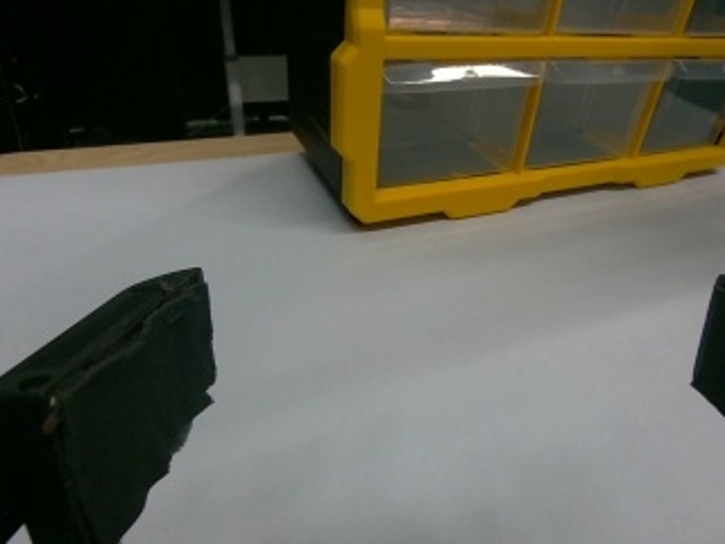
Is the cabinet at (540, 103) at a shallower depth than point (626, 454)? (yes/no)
No
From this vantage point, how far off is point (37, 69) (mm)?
1438 mm, roughly.
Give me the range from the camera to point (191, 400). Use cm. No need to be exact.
About 8 cm from the camera.
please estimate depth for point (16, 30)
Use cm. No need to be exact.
I'd estimate 137 cm.
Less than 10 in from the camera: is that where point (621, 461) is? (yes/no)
Yes
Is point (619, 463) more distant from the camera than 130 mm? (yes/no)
Yes
